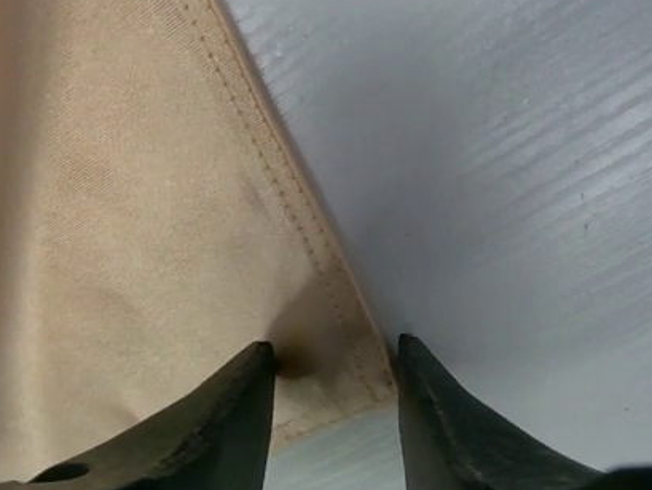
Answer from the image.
> Relative to the camera, is point (196, 353) nearer than point (11, 0)? (Y/N)
N.
> How much distance separates the camera from point (147, 64)? No need to be exact.
Around 13 cm.
> How far does the camera sit from point (239, 283)? No need to be exact.
Around 15 cm.
> Find the real distance, not the image one, between point (239, 283) and point (196, 353). No need to be exact.
Around 2 cm.
> What's the camera's distance to point (121, 13)? No need to be exact.
Around 13 cm.
> Straight-line distance, point (11, 0) to point (188, 286)? No need to be exact.
Around 7 cm.
> Along the viewing direction, how far away is point (238, 75)? No need to be exact.
Around 13 cm.
